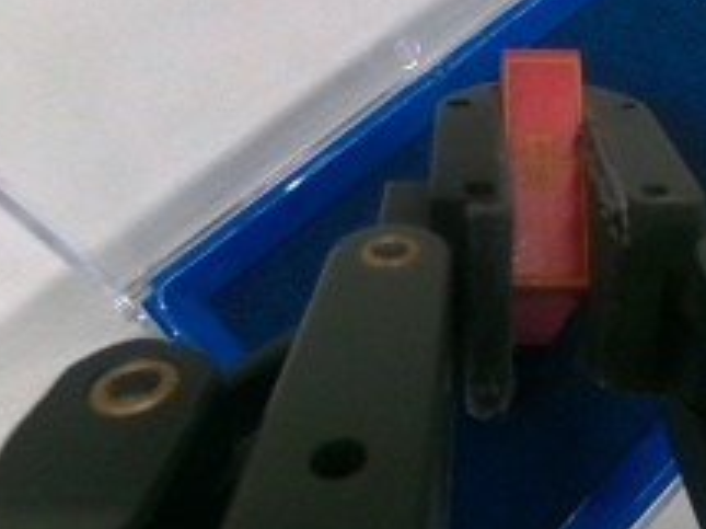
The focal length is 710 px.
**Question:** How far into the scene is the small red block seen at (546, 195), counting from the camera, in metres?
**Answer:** Approximately 0.099m

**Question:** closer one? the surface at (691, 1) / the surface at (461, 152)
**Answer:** The surface at (461, 152)

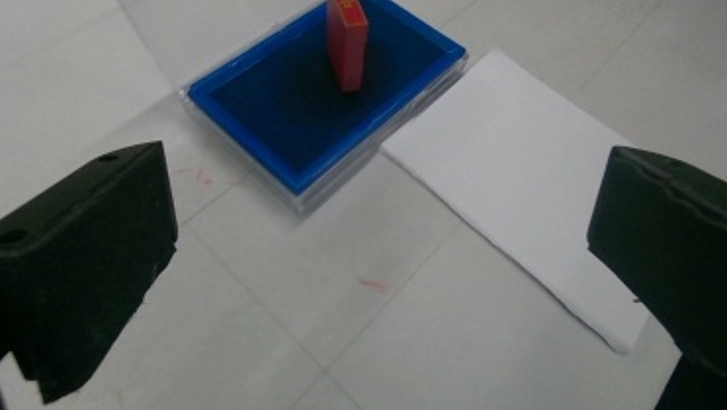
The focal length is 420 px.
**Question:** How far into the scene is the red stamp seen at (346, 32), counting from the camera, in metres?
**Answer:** Approximately 0.183m

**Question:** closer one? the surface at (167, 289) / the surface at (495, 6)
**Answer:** The surface at (167, 289)

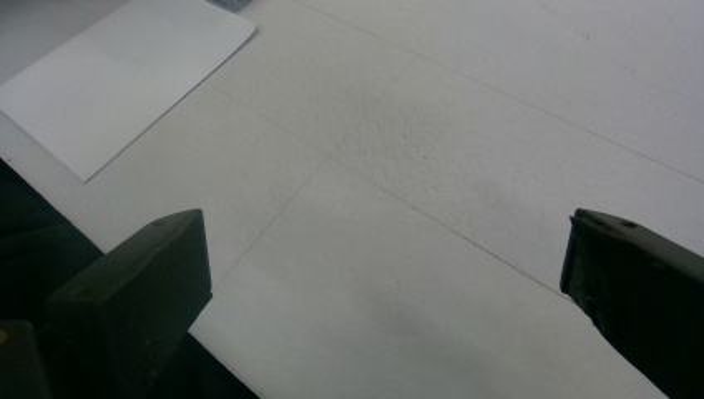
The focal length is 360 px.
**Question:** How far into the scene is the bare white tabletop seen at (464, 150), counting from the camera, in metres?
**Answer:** Approximately 0.194m

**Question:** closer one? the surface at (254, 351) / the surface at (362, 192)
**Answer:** The surface at (254, 351)

